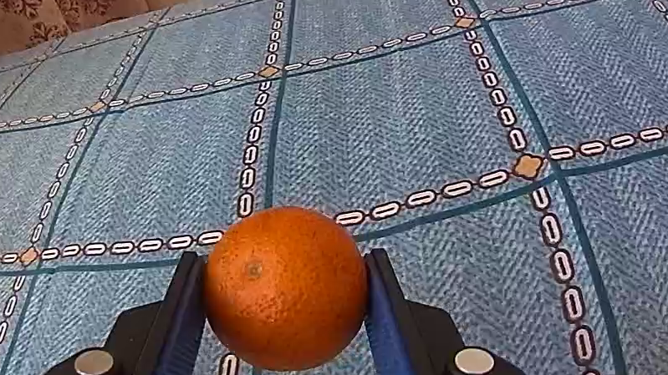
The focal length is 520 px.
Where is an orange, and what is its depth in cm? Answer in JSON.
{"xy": [286, 277], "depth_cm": 10.1}
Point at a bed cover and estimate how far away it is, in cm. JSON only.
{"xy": [583, 157], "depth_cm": 18.9}
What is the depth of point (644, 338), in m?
0.128
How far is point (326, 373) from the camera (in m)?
0.165
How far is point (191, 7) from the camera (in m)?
0.454
